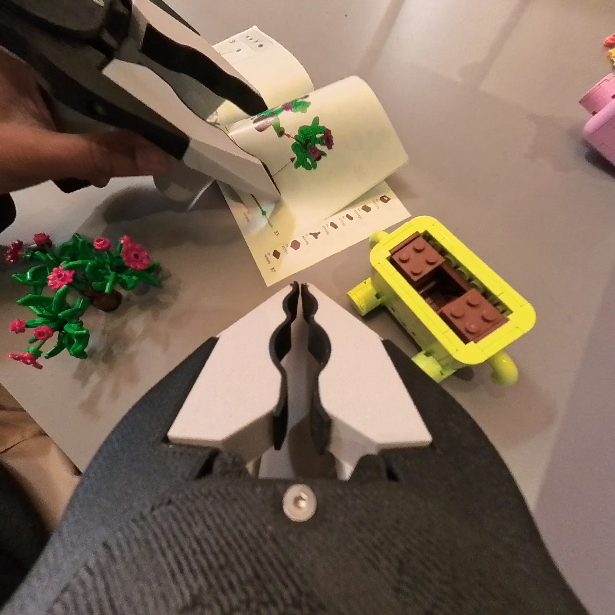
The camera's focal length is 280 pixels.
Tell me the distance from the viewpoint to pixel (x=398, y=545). I'd say 1.8 inches.
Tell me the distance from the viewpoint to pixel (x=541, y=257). I'd say 6.3 inches.
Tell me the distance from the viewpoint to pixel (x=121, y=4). I'd say 5.5 inches.
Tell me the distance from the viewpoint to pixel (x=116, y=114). I'd say 4.8 inches.
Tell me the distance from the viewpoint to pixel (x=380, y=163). I'd say 7.0 inches.
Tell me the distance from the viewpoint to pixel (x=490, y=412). I'd say 5.4 inches.
